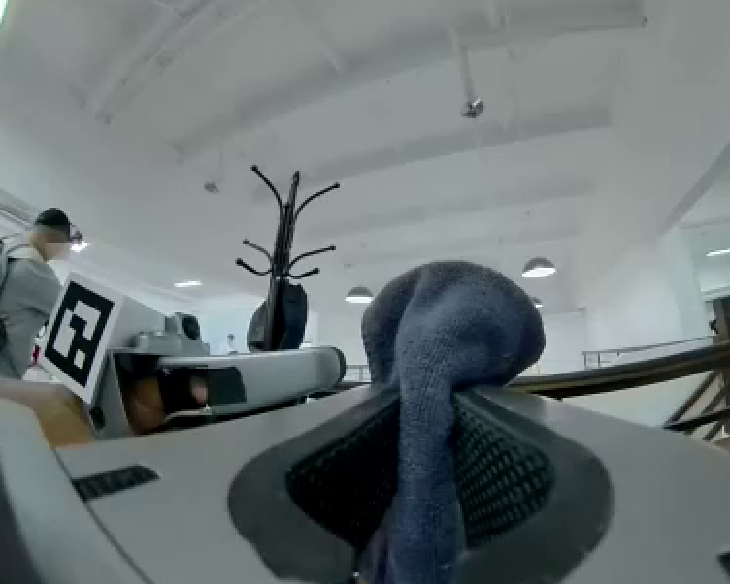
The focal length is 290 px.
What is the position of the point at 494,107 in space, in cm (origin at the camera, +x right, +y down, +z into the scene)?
(173.3, -254.7, 329.3)

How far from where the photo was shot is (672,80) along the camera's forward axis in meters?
1.508

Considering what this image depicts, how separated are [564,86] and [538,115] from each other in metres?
0.595

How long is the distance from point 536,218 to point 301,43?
17.550 feet

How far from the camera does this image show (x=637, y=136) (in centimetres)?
254.9

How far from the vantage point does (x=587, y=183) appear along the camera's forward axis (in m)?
4.305

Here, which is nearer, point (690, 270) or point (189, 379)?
point (189, 379)

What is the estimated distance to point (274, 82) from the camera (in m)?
3.133

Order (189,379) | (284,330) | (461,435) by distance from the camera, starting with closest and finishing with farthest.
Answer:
(461,435) → (189,379) → (284,330)

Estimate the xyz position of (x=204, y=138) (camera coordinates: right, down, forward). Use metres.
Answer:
(-2.551, -2.221, 3.992)

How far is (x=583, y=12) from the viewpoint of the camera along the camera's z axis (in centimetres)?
177.2

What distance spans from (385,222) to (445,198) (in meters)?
1.395

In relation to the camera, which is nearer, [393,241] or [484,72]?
[484,72]

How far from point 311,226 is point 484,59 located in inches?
183.76

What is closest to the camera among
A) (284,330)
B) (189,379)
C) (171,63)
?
(189,379)

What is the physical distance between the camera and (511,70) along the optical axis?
2.709 meters

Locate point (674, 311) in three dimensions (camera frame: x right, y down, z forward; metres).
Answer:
(4.311, 0.493, 2.829)

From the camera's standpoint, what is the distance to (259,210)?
5.604 meters

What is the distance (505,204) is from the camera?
521.6cm

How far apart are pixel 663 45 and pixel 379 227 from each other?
5.666 metres

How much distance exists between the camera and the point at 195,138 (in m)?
3.969

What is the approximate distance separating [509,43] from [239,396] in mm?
3955

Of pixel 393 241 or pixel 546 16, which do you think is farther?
pixel 393 241
